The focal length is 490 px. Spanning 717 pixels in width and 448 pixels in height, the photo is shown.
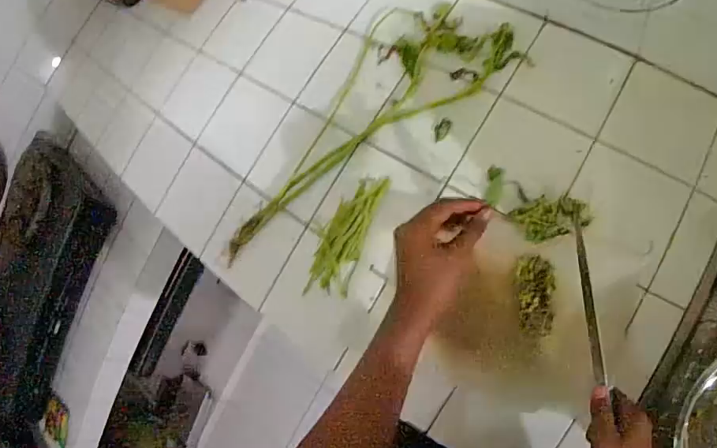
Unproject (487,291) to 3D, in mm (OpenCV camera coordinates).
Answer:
(160, 85, 592)

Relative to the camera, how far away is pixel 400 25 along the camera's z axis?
2.489 feet

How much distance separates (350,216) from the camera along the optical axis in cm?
70.7

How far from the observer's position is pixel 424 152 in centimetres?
69.5

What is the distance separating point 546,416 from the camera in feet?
1.789

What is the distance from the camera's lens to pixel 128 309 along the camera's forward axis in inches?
44.67

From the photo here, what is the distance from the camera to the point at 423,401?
610 mm

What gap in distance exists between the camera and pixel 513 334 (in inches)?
22.65

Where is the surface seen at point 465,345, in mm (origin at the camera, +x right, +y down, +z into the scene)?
(131, 156, 597)

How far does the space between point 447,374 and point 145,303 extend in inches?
33.96

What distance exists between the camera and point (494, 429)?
0.571m

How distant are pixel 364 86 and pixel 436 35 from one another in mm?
141

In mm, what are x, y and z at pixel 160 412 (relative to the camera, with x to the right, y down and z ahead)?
(-673, 612, 1423)

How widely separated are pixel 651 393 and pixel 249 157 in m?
0.698

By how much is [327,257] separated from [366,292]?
0.077 m

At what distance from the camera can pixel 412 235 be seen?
0.502 m
